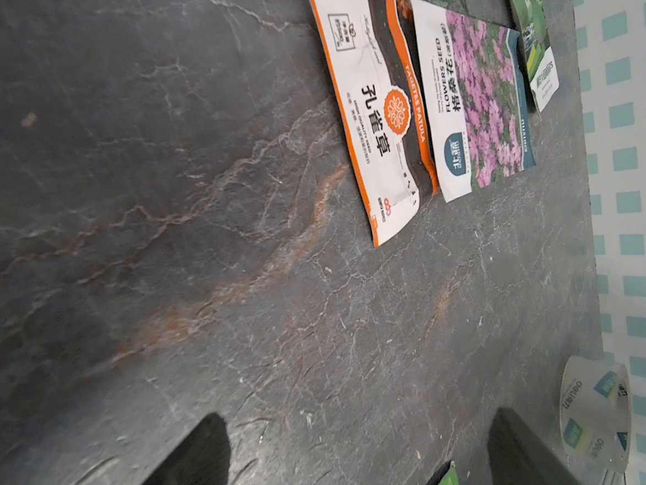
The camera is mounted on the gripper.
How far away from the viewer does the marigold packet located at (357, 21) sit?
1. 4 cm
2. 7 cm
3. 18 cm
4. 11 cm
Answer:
3.
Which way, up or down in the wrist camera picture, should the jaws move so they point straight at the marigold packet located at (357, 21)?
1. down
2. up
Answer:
2.
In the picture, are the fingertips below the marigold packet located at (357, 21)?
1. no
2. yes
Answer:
2.
